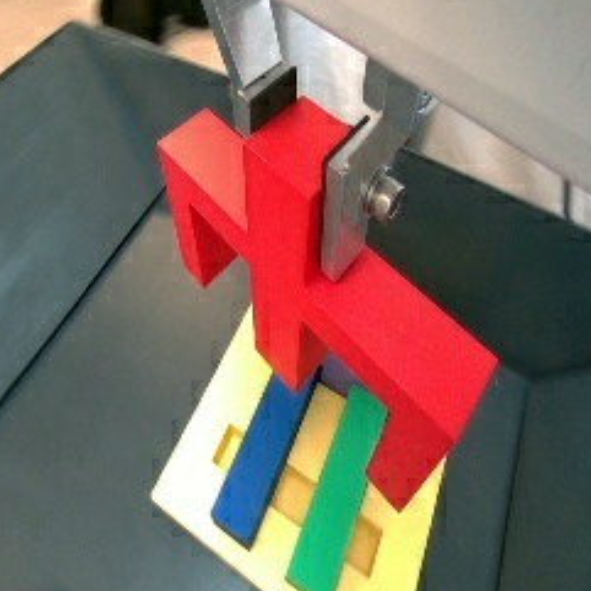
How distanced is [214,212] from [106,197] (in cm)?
42.9

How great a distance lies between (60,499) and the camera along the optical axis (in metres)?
0.387

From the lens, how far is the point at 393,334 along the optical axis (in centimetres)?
13.6

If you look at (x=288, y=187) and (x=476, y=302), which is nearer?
(x=288, y=187)

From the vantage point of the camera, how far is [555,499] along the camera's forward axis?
360 mm

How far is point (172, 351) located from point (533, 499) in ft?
1.321

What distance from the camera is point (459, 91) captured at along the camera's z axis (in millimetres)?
70

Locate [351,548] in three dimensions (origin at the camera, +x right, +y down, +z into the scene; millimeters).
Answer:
(50, 167, 335)

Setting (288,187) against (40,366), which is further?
(40,366)

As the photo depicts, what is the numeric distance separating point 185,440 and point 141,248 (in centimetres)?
25.4

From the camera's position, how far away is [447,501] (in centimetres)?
39.3

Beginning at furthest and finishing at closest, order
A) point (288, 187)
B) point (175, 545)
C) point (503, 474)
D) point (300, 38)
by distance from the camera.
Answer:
point (300, 38) > point (503, 474) > point (175, 545) > point (288, 187)

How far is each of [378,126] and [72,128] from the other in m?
0.527

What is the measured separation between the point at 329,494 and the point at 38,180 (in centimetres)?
45.5

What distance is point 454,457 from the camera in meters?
0.413

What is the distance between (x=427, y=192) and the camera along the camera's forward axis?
40.5cm

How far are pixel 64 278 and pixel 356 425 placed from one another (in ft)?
1.284

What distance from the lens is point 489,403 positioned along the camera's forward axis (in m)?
0.441

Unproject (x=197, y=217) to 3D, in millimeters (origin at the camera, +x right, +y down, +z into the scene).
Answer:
(-50, -30, 193)

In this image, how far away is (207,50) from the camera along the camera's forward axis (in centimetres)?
125.0

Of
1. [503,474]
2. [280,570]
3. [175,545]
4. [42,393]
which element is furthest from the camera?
[42,393]

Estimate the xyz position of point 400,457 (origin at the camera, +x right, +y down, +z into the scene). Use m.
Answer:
(0.041, 0.047, 0.150)

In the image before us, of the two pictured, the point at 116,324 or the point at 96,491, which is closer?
the point at 96,491
